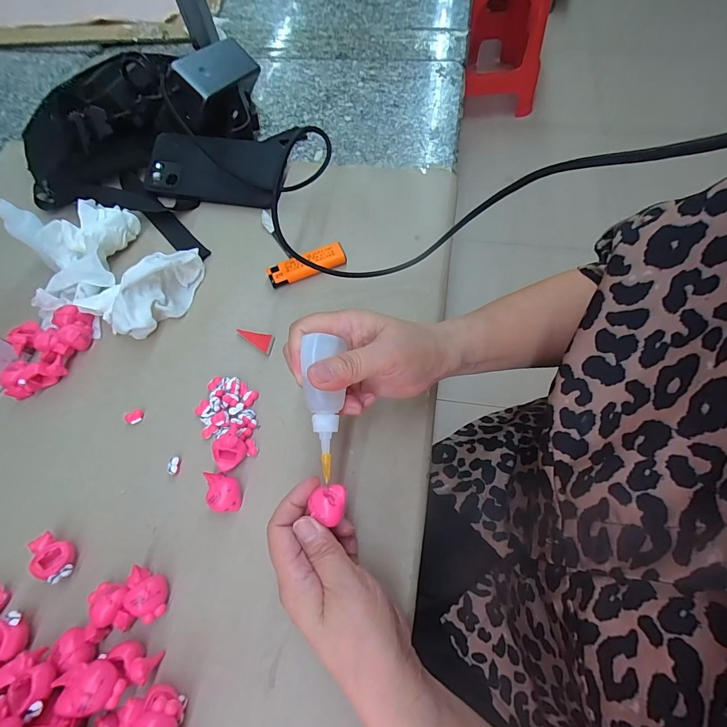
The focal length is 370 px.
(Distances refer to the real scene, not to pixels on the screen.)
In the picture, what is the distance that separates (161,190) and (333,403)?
1.262 feet

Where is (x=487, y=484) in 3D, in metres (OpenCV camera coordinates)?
(0.126, 0.123, 0.376)

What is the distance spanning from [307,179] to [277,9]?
0.49 m

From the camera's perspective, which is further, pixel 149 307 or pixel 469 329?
pixel 149 307

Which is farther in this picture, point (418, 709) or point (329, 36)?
point (329, 36)

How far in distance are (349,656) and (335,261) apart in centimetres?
31.9

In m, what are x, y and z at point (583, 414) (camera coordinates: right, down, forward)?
(0.139, 0.033, 0.235)

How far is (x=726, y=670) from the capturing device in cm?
14.3

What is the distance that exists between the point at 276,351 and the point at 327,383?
145 millimetres

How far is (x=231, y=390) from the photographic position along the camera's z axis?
0.33m

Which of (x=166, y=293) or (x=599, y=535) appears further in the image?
(x=166, y=293)

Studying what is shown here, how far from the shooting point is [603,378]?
227 mm

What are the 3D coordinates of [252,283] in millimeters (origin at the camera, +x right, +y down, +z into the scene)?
(-117, -84, 388)

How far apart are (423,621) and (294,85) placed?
0.71 meters

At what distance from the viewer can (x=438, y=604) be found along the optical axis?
383 mm

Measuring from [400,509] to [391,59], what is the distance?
0.63 meters

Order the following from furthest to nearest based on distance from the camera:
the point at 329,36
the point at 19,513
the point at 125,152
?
1. the point at 329,36
2. the point at 125,152
3. the point at 19,513

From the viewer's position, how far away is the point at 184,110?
0.43 metres

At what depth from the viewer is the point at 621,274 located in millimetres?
213

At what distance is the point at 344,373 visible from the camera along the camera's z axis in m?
0.23

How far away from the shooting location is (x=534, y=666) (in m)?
0.31

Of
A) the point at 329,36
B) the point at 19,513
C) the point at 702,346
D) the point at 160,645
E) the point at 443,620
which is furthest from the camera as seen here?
the point at 329,36

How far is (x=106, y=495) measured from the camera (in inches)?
11.98
